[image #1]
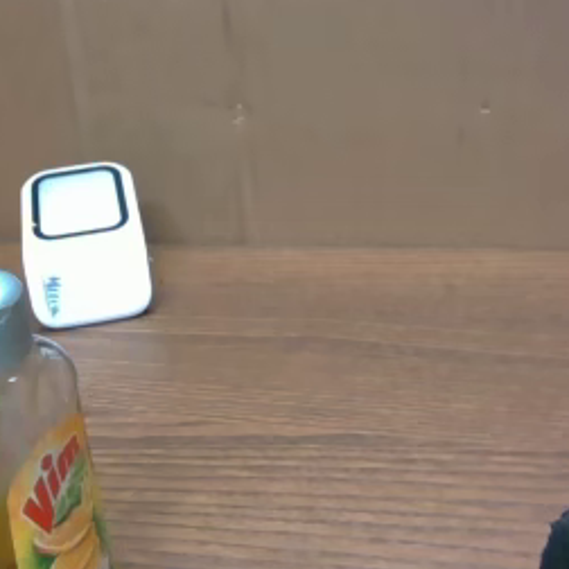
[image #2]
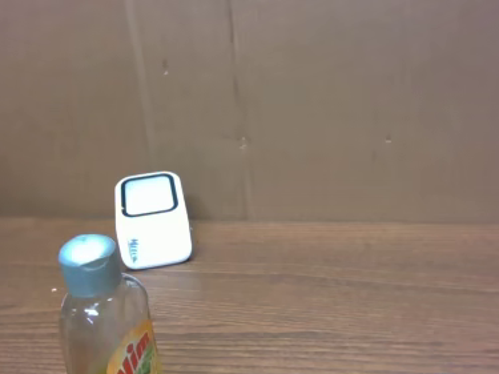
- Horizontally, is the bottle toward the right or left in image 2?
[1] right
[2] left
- 2
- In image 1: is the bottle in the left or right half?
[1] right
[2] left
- 2
